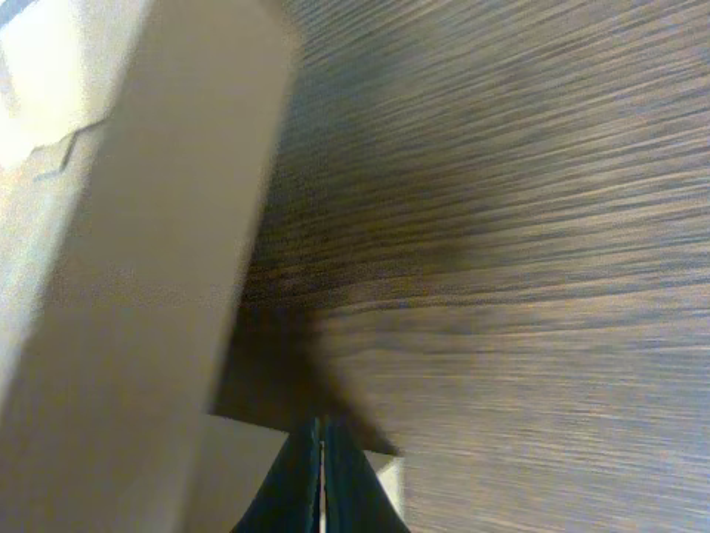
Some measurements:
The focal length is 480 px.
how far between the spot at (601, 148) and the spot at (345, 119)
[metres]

0.081

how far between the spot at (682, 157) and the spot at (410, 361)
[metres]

0.093

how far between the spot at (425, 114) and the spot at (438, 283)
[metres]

0.053

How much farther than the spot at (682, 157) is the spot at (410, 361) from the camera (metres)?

0.042

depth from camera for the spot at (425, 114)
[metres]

0.152

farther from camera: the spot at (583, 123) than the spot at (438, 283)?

no

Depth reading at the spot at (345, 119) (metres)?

0.168

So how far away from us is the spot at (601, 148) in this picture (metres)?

0.127

